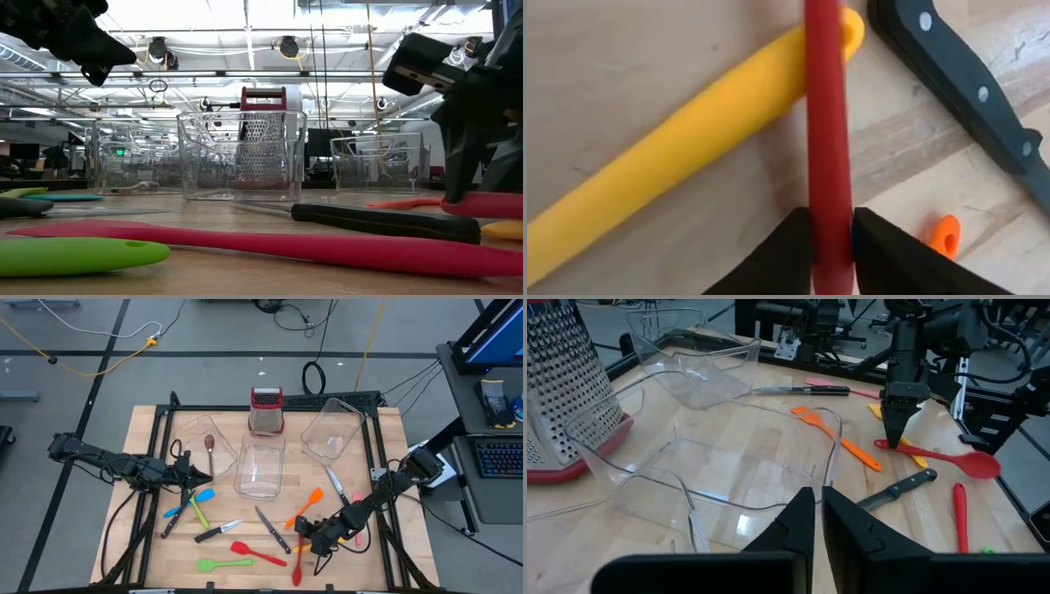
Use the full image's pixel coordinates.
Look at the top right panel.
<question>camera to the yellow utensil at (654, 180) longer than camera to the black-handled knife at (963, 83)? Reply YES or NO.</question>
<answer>NO</answer>
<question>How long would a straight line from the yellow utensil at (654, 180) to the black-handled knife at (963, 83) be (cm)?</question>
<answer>Estimated: 10.8 cm.</answer>
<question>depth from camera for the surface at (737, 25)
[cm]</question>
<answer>10.0 cm or so.</answer>
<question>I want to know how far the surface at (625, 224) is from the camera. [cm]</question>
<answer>It's 9.1 cm away.</answer>
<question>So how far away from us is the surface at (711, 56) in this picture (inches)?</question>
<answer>The surface at (711, 56) sits about 3.8 in away.</answer>
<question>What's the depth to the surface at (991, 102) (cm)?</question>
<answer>That's 13.9 cm.</answer>
